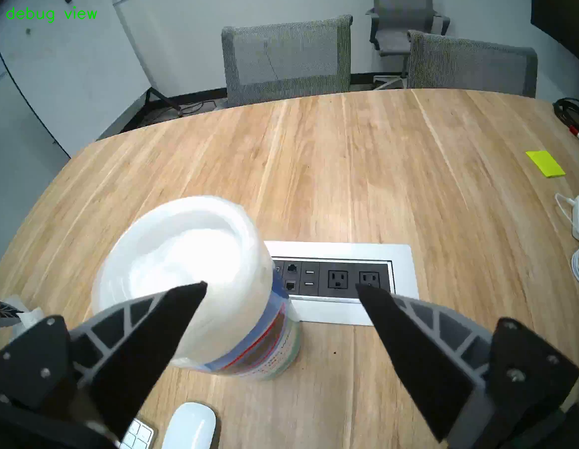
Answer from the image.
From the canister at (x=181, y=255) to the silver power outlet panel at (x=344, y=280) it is 25.0 cm.
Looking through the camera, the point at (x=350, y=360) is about 27.4 cm away.
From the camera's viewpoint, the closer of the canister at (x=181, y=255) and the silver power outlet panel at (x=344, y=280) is the canister.
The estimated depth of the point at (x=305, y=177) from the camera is 47.3 cm.
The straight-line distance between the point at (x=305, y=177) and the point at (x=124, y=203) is 41.5 cm.
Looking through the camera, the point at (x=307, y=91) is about 79.3 cm away.
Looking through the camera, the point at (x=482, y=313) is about 27.8 cm away.
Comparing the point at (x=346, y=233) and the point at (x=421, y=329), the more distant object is the point at (x=346, y=233).
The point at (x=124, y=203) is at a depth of 51.3 cm.
